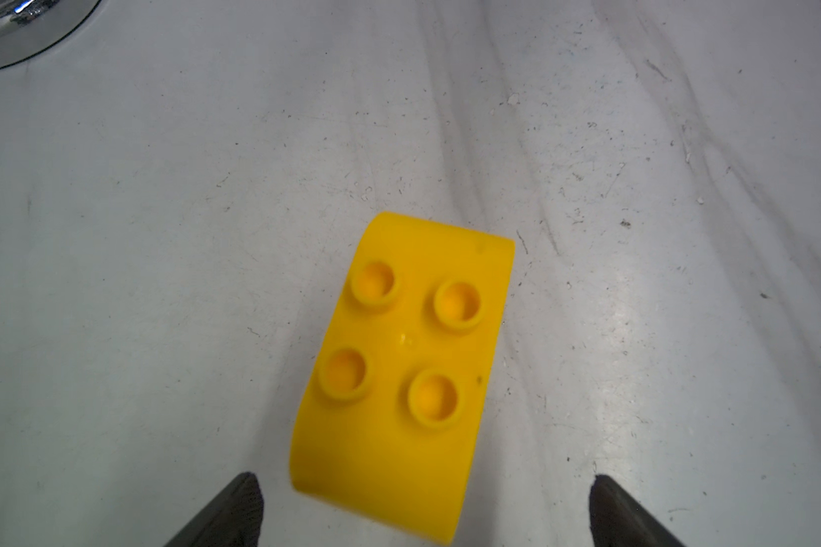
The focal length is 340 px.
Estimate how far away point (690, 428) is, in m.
0.141
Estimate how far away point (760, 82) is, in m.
0.194
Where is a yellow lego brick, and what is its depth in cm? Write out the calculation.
Location: (393, 400)
Edges: (317, 356), (484, 393)
Size in the image = sqrt((484 - 317)**2 + (393 - 356)**2) = 171 px
Real size ~ 3.4 cm
Depth = focal length * real size / size in the image = 340 * 3.4 / 171 = 6.8 cm
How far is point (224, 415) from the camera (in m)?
0.148
